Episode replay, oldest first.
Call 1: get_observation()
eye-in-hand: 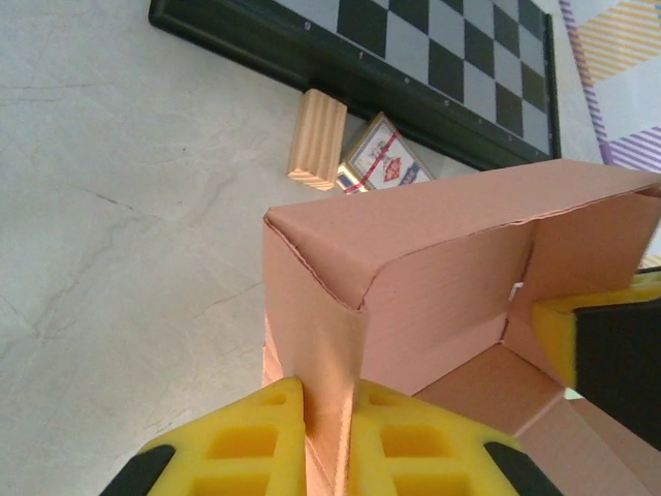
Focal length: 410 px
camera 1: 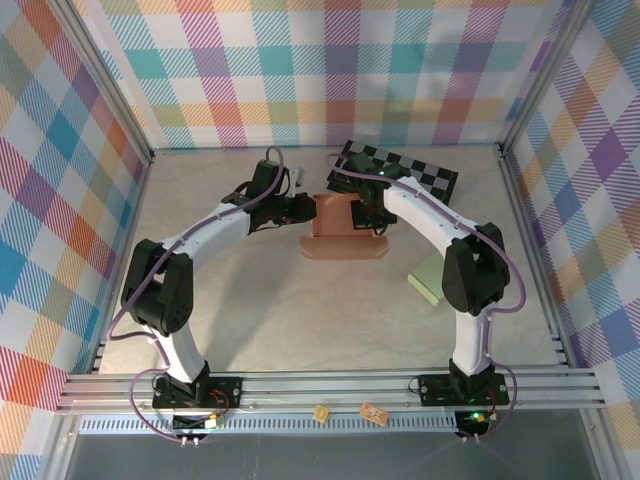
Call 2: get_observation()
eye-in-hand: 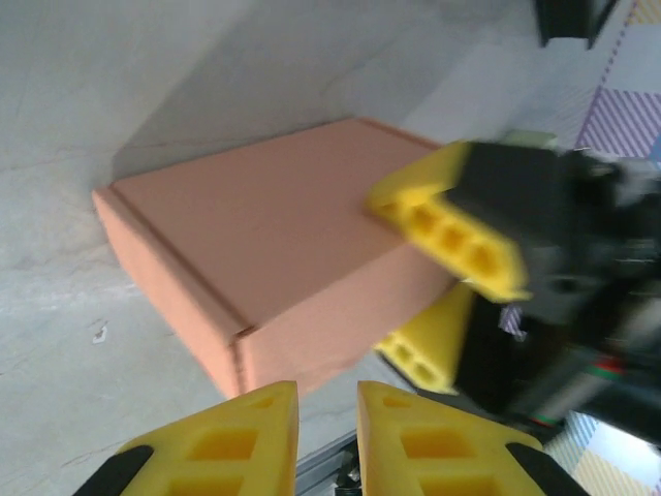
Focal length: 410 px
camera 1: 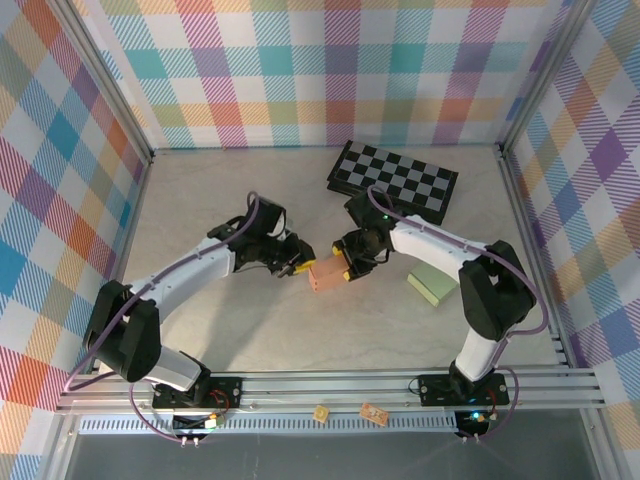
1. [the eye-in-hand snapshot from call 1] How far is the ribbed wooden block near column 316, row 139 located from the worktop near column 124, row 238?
12.7 cm
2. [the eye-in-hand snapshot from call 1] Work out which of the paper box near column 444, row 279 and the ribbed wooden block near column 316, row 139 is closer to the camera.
the paper box
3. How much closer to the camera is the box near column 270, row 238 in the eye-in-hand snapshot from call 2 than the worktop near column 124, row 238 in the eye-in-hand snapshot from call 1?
6.4 cm
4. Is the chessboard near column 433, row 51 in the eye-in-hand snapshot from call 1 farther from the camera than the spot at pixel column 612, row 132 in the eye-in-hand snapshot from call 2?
no
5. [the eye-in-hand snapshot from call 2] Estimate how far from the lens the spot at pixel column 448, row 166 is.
13.3 cm
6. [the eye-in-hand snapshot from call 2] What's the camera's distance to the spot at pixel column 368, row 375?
38.6 cm
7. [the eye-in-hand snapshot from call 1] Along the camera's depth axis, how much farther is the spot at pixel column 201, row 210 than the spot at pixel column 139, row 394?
3.1 cm
